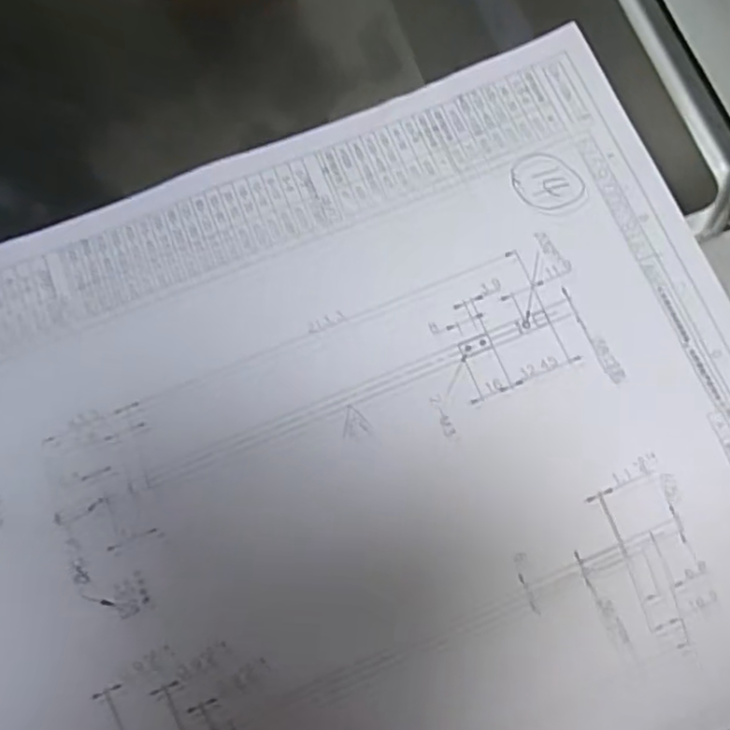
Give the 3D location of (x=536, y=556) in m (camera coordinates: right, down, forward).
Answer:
(0.042, 0.046, 0.154)

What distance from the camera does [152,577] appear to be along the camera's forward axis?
0.531ft

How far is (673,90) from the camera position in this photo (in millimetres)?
182

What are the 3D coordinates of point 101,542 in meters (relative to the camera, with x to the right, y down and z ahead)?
(-0.062, 0.042, 0.165)

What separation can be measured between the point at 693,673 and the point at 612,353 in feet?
0.283

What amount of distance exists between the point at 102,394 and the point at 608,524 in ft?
0.431

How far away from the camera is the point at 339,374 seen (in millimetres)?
169

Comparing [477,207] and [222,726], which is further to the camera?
[477,207]

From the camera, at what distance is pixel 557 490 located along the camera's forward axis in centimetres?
15.5

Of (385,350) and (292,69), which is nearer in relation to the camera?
(385,350)

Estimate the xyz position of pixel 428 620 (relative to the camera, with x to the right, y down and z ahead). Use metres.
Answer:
(0.016, 0.061, 0.155)

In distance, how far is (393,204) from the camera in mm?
179

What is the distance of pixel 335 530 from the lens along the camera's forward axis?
160 mm

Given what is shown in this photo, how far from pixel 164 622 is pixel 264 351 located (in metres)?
0.068

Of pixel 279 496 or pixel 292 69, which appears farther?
pixel 292 69

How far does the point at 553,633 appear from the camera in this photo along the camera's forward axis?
155 millimetres

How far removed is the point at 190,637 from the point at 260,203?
112mm

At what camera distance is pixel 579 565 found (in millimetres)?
153

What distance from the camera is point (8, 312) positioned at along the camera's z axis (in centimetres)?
18.3

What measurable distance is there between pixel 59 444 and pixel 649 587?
151 mm

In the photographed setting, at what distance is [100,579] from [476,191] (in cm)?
13.6
